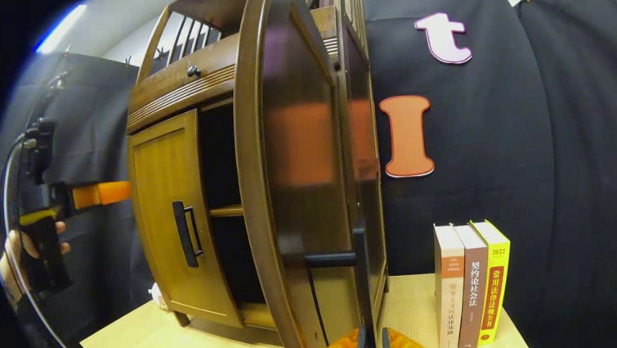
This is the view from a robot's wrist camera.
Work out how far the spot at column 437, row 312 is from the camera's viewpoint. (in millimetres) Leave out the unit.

482

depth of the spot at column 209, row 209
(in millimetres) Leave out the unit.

520

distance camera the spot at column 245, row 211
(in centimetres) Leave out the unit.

10.6

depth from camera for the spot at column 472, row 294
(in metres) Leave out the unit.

0.351

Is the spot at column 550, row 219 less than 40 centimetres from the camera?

nope

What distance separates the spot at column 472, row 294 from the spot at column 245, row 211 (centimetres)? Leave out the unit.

45.8

